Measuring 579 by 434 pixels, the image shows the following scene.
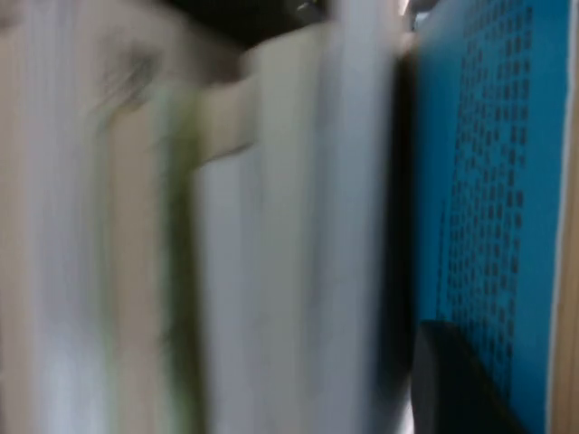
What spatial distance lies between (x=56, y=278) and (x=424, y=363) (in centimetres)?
12.9

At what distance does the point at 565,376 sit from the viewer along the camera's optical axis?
0.249ft

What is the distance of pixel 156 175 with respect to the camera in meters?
0.17

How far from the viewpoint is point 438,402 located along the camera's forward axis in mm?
79

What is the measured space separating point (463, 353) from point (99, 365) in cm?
12.9

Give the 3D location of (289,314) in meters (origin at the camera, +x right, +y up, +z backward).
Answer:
(0.001, -0.024, -0.143)

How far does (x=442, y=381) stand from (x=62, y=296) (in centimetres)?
13.7

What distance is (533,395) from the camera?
0.265 feet

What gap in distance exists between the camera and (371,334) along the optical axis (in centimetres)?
13.5

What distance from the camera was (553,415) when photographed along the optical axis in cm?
7.7

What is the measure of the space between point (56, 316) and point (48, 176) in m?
0.05

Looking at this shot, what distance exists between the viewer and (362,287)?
133 mm

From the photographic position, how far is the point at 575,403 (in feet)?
0.25

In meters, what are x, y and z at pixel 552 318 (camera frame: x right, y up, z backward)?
(0.037, -0.013, -0.076)

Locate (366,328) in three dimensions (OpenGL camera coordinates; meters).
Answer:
(0.020, -0.026, -0.133)

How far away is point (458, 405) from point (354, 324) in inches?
2.21

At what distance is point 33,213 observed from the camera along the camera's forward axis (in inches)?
7.06
